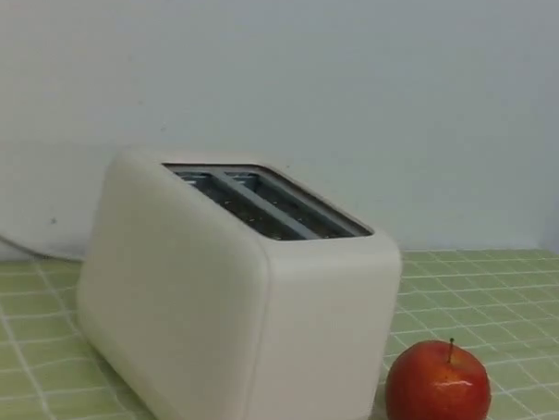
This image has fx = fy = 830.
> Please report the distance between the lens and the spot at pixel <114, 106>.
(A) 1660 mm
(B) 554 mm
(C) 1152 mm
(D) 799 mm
(D) 799 mm
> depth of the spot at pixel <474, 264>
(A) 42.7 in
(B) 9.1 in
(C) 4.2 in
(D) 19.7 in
(A) 42.7 in
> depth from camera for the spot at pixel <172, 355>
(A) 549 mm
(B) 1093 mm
(A) 549 mm
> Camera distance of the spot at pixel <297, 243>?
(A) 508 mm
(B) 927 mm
(A) 508 mm
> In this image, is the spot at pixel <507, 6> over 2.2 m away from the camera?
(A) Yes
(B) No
(B) No
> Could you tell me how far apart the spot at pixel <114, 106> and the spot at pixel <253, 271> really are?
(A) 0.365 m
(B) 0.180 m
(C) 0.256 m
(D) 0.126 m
(A) 0.365 m
